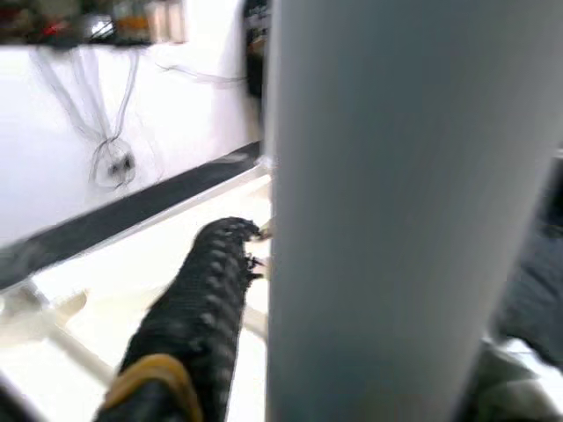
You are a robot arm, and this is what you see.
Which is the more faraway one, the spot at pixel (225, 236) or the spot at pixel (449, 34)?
The spot at pixel (225, 236)
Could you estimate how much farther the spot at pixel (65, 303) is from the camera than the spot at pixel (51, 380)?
2.0 inches
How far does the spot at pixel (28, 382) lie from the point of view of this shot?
10.6 inches
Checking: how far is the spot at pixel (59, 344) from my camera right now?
11.9 inches
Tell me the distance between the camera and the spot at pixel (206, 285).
2.9 inches
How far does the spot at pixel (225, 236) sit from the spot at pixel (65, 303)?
12.3 inches
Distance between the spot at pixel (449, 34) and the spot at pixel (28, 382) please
13.8 inches
